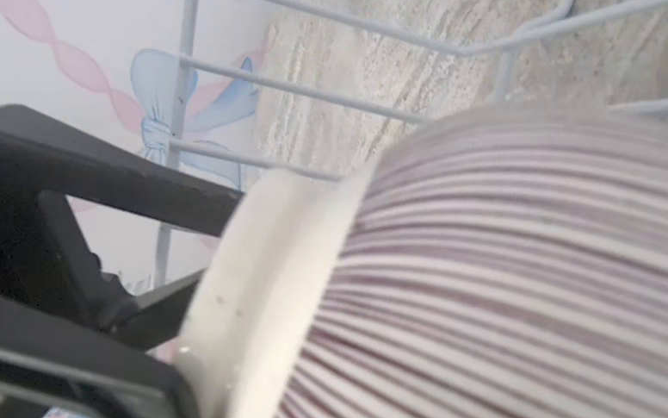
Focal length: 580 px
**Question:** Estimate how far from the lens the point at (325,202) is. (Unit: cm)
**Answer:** 8.3 cm

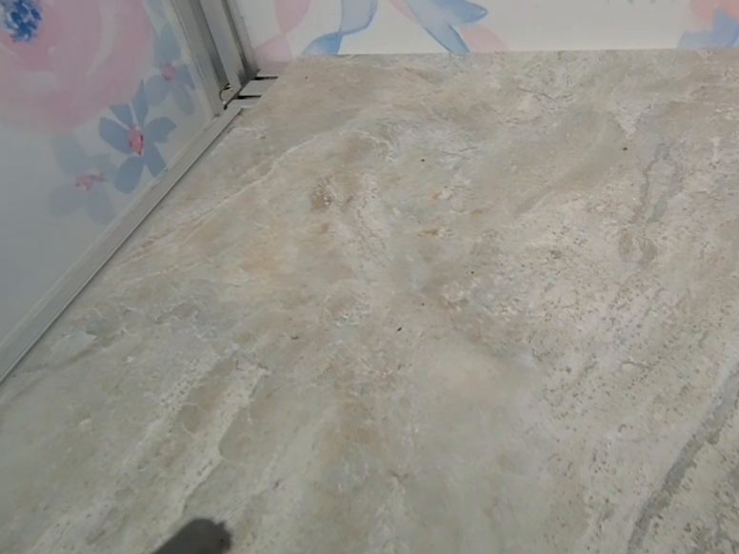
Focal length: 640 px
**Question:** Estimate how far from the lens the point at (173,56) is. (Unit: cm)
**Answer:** 51.0 cm

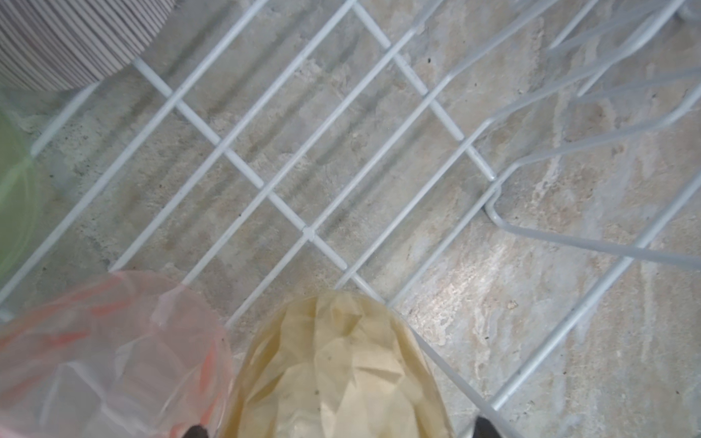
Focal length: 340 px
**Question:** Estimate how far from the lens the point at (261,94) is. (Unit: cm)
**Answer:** 17.0 cm

